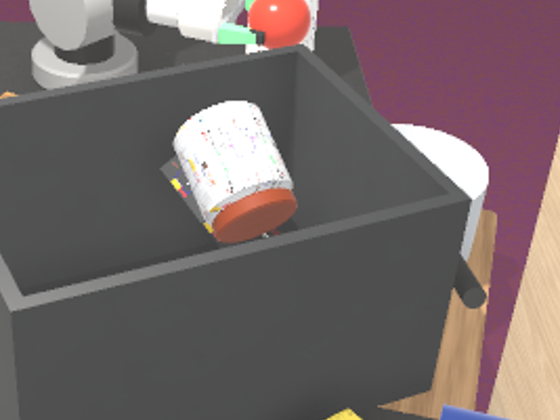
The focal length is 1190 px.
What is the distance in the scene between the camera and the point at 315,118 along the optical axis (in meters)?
1.202

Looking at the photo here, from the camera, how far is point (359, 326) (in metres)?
1.033

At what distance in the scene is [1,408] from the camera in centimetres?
97.0

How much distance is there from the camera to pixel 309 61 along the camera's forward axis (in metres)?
1.190

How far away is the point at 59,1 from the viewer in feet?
4.318

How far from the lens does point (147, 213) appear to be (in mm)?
1229

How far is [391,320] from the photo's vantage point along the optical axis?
3.438 ft

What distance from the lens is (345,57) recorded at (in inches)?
66.30

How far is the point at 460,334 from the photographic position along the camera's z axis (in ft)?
3.953
